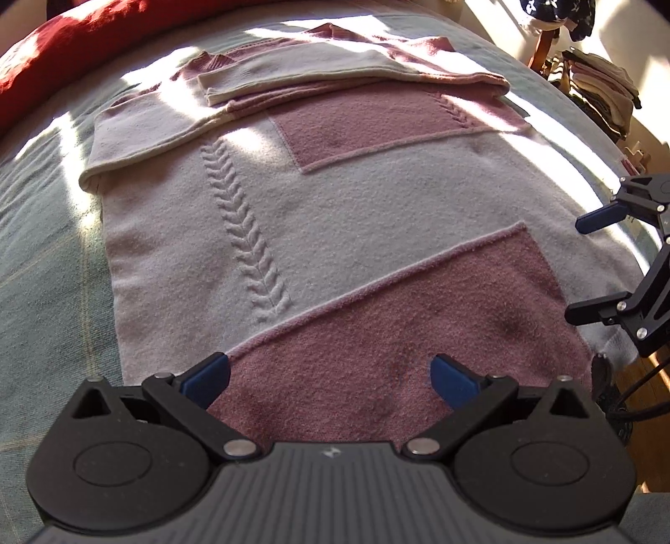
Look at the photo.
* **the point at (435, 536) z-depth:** 3.3 centimeters
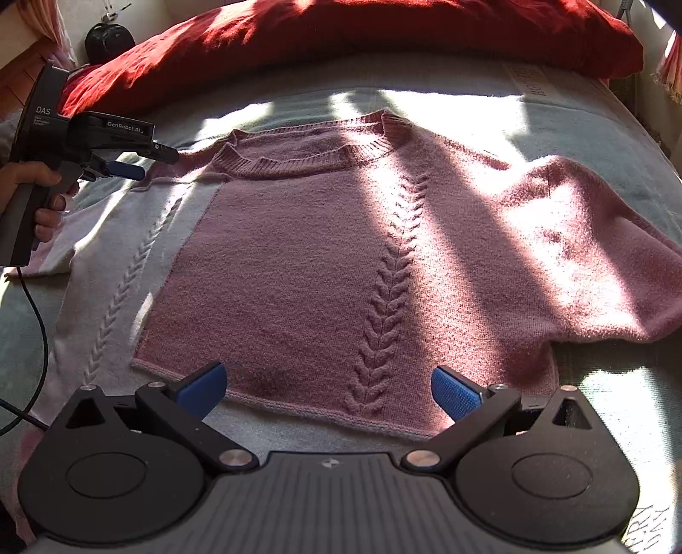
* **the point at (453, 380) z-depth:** 11.1 centimeters
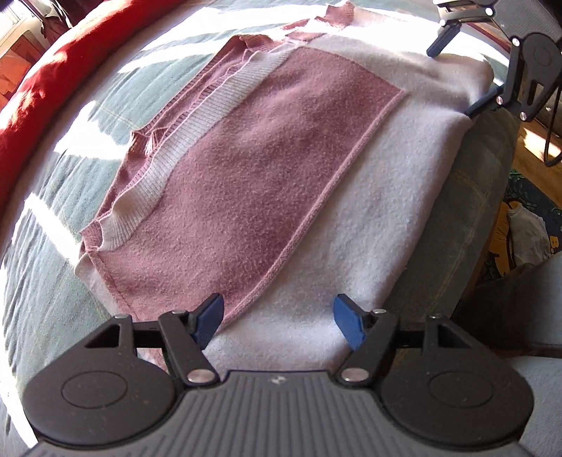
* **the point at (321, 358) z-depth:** 15.4 centimeters
